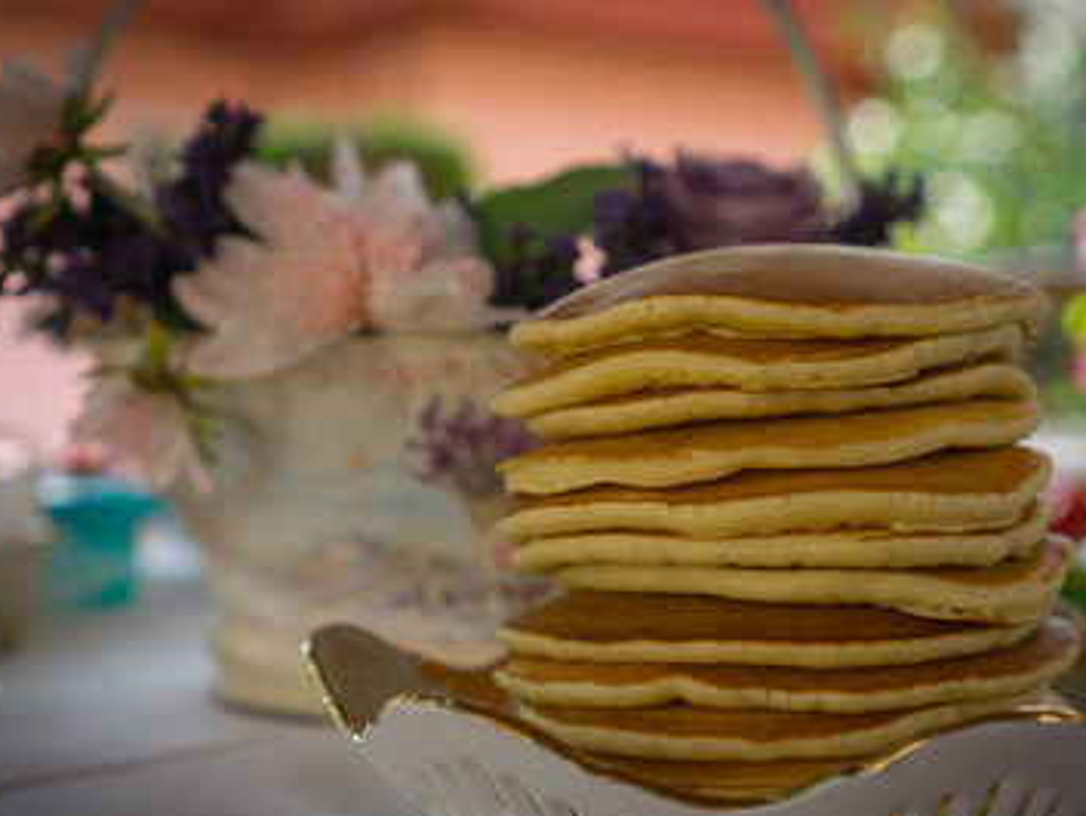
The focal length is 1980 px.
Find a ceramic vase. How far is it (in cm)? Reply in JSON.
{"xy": [358, 509], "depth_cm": 56.8}
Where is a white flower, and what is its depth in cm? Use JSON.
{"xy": [330, 266], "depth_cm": 53.4}
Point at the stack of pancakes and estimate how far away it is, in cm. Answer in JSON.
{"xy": [782, 512], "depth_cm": 39.3}
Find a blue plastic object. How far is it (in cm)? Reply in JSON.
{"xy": [93, 540], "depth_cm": 85.7}
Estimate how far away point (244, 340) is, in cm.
53.9
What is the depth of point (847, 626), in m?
0.40
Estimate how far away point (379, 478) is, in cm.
56.4
